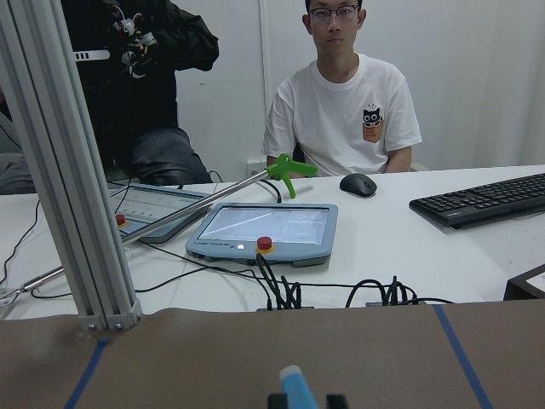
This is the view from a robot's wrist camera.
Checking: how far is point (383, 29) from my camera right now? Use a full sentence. Point (383, 29) appears at a camera distance of 2113 mm.
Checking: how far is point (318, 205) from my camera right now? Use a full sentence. Point (318, 205) appears at a camera distance of 912 mm.
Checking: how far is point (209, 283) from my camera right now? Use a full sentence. Point (209, 283) appears at a camera distance of 734 mm.
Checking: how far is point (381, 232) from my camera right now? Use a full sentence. Point (381, 232) appears at a camera distance of 857 mm.
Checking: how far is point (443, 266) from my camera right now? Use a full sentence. Point (443, 266) appears at a camera distance of 733 mm.
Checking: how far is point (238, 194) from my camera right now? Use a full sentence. Point (238, 194) appears at a camera distance of 1075 mm.
